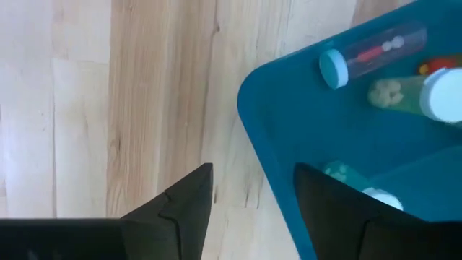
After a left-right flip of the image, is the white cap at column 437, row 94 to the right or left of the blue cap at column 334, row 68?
Left

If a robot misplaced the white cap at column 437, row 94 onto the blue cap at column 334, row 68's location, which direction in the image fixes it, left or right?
Right

